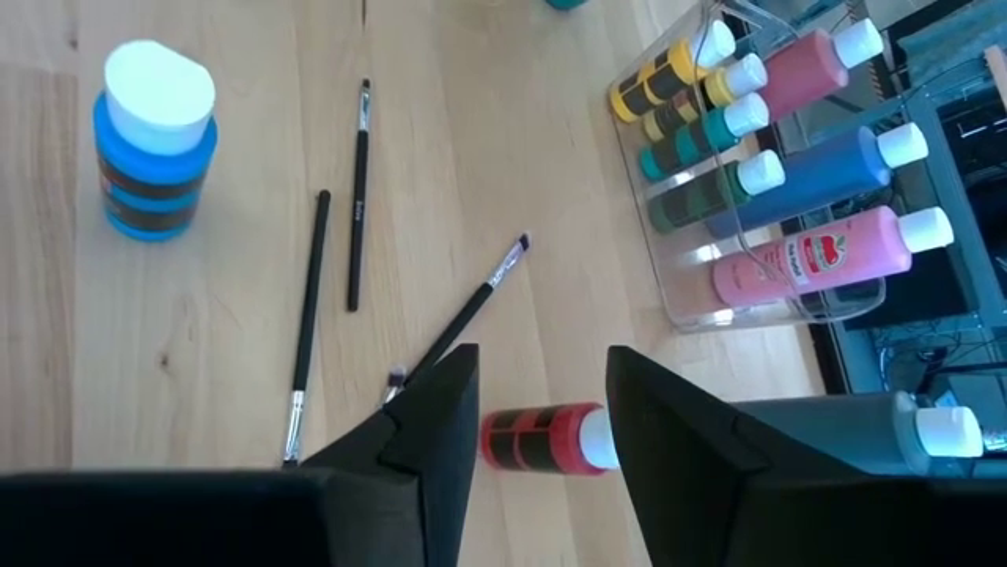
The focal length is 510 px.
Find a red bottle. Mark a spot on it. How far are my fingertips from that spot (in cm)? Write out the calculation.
Where the fingertips would meet: pixel (551, 367), depth ≈ 10.9 cm
Red bottle: pixel (542, 438), depth ≈ 24.7 cm
Ahead = object depth − fingertip depth = 24.7 − 10.9 = 13.8 cm
Right of the fingertips ≈ 0.9 cm
Down from the fingertips ≈ 5.8 cm
Straight-line distance = √(ahead² + right² + down²) = √(13.8² + 0.9² + 5.8²) = 15.0 cm
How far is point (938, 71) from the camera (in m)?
2.952
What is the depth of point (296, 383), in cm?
23.7
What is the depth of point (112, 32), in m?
0.233
